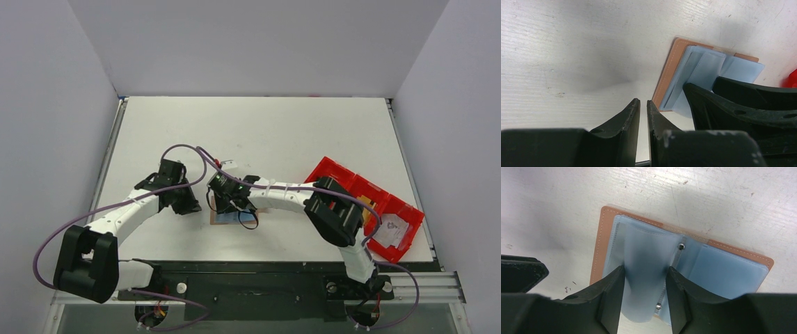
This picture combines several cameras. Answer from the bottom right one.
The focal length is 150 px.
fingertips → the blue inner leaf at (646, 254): 0.020 metres
